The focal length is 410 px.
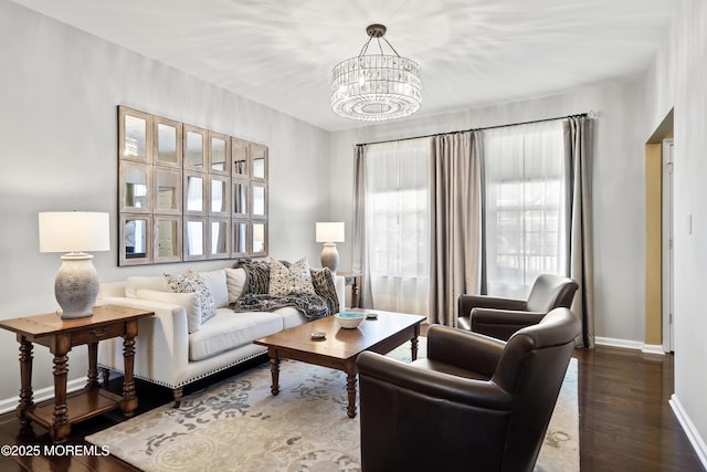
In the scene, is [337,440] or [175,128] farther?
[175,128]

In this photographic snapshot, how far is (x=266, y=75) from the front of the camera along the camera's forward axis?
154 inches

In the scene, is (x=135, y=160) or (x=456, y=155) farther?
(x=456, y=155)

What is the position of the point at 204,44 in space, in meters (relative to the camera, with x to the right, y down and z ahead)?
(-1.20, -1.54, 3.28)

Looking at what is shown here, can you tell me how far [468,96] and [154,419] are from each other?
418 cm

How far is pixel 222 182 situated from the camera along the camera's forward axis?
14.0ft

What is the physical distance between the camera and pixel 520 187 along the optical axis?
15.0ft

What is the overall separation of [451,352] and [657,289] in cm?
284

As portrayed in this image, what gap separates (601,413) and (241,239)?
3594mm

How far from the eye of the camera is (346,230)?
585 centimetres

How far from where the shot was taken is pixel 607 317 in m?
4.21

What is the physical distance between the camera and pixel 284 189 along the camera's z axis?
5141mm

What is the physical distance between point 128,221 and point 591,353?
4429 mm

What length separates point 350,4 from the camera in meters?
2.69

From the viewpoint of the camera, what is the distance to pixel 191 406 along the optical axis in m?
2.73

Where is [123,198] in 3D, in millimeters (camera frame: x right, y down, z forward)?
(-1902, -310, 3348)

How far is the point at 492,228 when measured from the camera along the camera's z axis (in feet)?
15.6

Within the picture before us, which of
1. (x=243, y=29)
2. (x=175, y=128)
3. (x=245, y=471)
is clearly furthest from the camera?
(x=175, y=128)

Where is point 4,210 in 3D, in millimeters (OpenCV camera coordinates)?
(-2310, -168, 2688)

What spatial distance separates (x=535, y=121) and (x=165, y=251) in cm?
408

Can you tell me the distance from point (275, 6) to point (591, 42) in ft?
8.12

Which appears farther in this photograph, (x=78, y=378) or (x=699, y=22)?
(x=78, y=378)

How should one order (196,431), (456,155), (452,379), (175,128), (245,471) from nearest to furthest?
(452,379) → (245,471) → (196,431) → (175,128) → (456,155)
